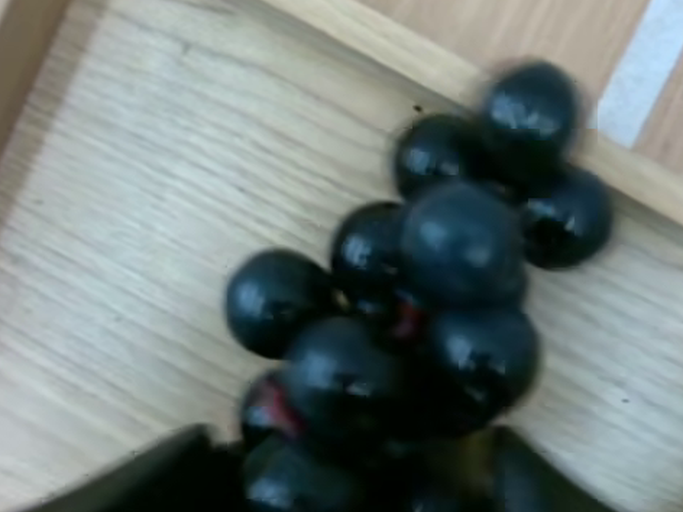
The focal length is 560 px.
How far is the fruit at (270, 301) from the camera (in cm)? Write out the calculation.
Real size ≈ 1.9 cm
Edge pixels: (233, 334), (315, 264)
Size in the image = √((315 - 233)² + (334 - 264)²) = 108 px
Distance = focal length · real size / size in the image = 560 · 1.9 / 108 = 9.9 cm
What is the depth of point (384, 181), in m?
0.13
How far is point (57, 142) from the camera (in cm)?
12.7
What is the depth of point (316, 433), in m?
0.09
